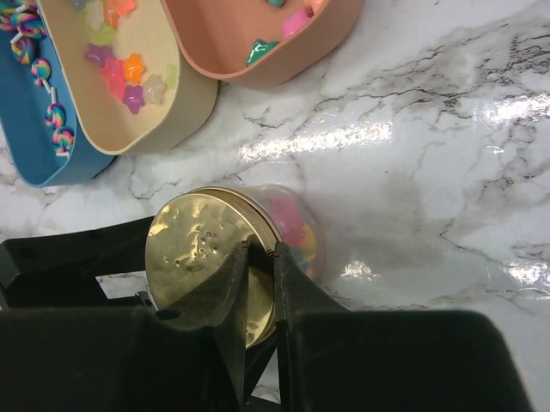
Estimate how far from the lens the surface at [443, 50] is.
6in from the camera.
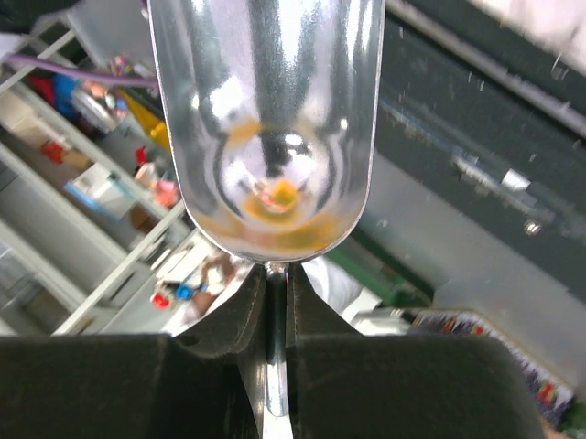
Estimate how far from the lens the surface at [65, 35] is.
87in from the camera.
